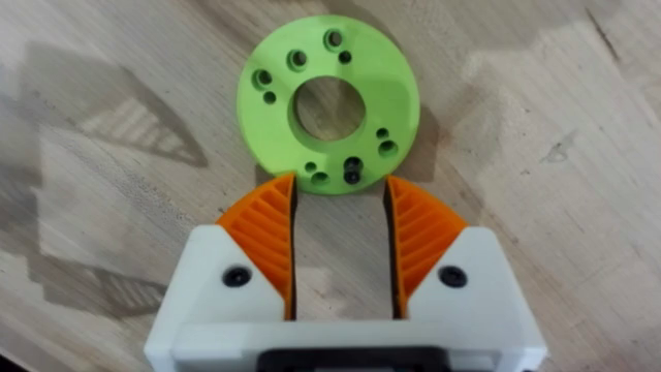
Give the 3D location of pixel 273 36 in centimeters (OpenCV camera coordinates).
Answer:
(-3.0, -6.9, 18.1)

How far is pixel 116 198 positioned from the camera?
0.754 ft

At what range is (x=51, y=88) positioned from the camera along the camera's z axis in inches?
8.03

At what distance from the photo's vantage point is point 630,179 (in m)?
0.207

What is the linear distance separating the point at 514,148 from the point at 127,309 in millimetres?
274

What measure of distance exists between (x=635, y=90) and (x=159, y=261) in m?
0.289

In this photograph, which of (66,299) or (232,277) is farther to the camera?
(66,299)

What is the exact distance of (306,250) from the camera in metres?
0.239

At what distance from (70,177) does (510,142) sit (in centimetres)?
25.4

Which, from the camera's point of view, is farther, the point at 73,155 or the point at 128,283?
the point at 128,283

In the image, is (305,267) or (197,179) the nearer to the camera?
(197,179)

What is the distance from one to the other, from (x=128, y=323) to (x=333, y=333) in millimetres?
235

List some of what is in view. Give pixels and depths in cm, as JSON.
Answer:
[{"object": "green disc", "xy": [326, 103], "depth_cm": 19.6}]

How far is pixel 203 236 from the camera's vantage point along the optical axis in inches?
5.43

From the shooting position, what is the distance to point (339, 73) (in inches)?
7.29

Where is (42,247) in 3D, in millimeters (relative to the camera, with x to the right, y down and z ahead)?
(-193, 44, 249)

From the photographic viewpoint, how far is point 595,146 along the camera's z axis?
20.1 cm

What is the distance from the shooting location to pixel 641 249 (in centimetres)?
22.4
